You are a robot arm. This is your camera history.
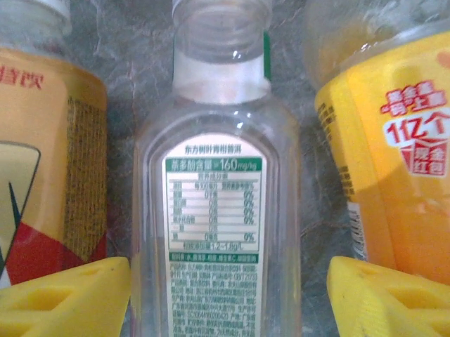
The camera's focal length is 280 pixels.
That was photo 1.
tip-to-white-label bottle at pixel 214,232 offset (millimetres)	left by 4; up by 19; back by 3
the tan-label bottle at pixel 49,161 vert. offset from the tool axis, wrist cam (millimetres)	up by 31
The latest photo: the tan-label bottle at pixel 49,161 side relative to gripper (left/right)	left
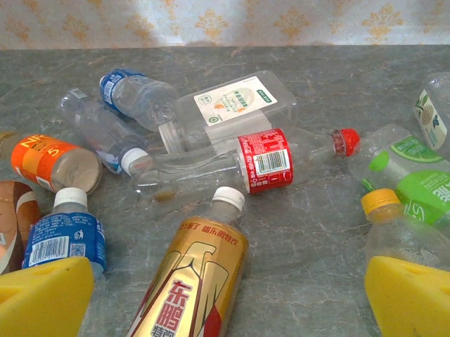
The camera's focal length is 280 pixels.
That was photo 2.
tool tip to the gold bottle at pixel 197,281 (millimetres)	113
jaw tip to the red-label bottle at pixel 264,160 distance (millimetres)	180
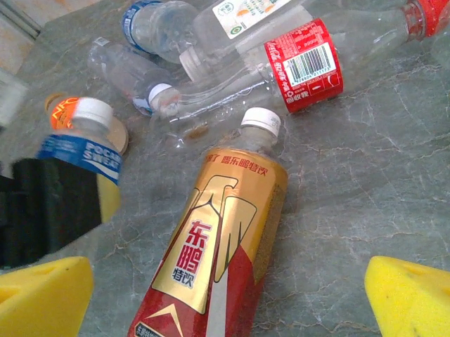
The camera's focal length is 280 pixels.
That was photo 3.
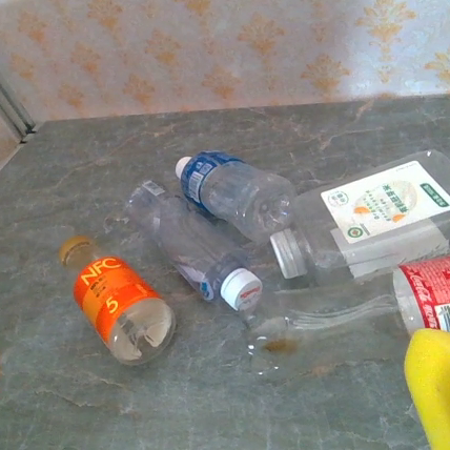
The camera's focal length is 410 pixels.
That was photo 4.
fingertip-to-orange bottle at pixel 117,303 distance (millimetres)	248
